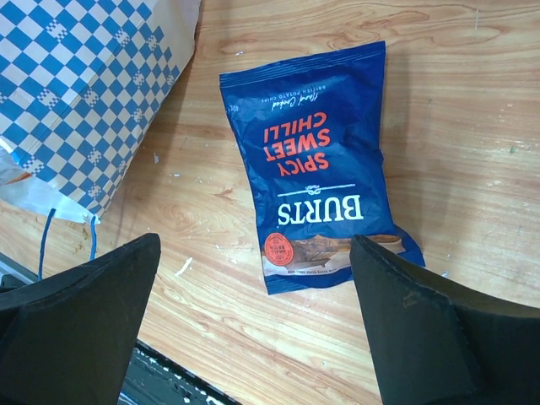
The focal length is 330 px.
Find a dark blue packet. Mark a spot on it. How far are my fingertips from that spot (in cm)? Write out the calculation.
Where the fingertips would meet: at (253, 243), depth ≈ 14.9 cm
Dark blue packet: at (305, 114), depth ≈ 25.3 cm
Ahead = object depth − fingertip depth = 25.3 − 14.9 = 10.4 cm
Right of the fingertips ≈ 3.5 cm
Down from the fingertips ≈ -8.6 cm
Distance = √(ahead² + right² + down²) = √(10.4² + 3.5² + (-8.6)²) = 13.9 cm
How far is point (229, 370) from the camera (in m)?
0.337
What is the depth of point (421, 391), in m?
0.083
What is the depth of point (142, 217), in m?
0.412
